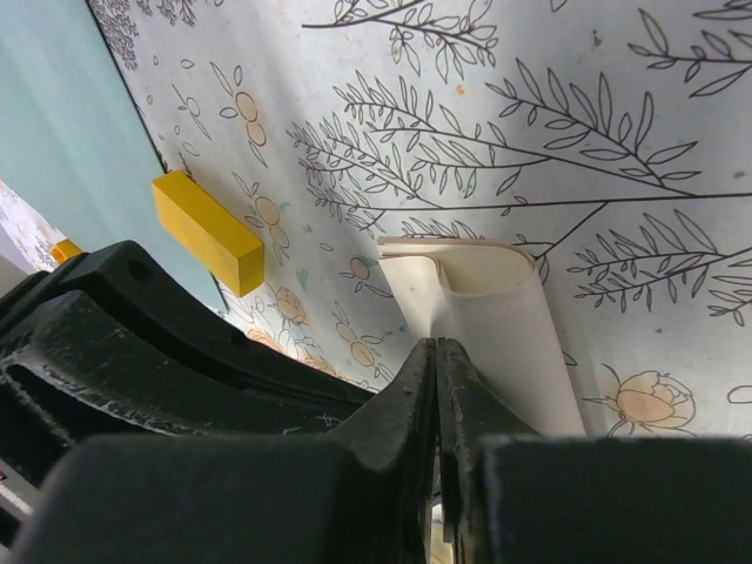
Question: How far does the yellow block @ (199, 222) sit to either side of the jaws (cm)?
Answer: left by 8.9

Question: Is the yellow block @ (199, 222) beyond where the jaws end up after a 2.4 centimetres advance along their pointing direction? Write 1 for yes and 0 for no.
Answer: 1

